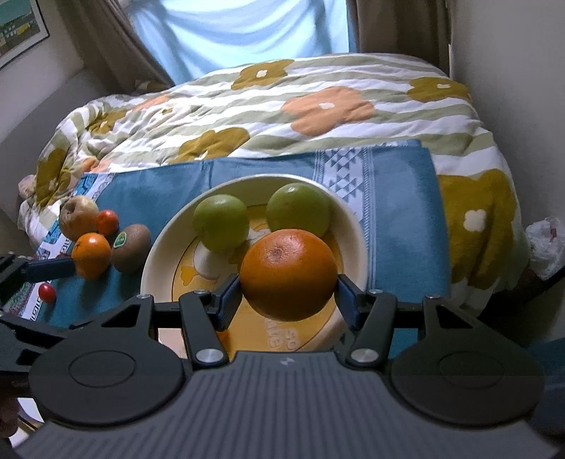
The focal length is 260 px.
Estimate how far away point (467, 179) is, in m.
0.450
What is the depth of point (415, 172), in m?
0.263
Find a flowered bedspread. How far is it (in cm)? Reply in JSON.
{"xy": [281, 107], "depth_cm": 80.1}
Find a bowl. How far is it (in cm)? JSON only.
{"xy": [179, 265], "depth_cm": 25.1}
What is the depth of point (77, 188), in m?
0.446
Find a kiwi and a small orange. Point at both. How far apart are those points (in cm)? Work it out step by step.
Kiwi: pixel (132, 244), depth ≈ 25.4 cm
Small orange: pixel (289, 270), depth ≈ 11.8 cm
Difference across the image ≈ 17.0 cm
Depth difference = 25.4 - 11.8 = 13.6 cm
Straight-line distance = √(difference across the image² + depth difference²) = √(17.0² + 13.6²) = 21.8 cm
